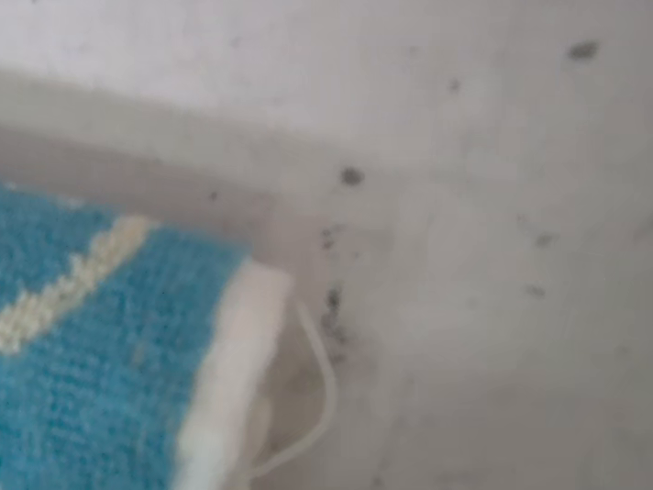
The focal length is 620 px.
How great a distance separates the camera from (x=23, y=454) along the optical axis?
0.065 m

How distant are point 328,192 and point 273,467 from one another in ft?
0.111

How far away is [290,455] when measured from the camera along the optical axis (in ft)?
0.270

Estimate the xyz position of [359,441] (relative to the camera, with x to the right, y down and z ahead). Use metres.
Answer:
(0.004, 0.023, 0.082)

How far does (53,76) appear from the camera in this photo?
0.075 meters

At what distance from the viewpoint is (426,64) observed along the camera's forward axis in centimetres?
7.6

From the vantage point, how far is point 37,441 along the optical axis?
0.065m

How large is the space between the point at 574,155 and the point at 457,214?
0.011 metres

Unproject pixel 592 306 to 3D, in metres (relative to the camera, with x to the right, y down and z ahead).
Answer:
(0.026, 0.007, 0.080)

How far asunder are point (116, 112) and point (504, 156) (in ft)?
0.142

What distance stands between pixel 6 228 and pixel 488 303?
55mm

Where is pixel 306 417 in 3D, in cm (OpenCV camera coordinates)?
(-0.2, 2.1, 8.2)

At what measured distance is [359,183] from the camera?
7.8cm

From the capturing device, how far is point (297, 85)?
0.250 feet

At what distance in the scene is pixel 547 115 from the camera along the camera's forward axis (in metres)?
0.077

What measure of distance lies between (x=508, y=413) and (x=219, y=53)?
0.051m

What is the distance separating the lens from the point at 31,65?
0.075 meters
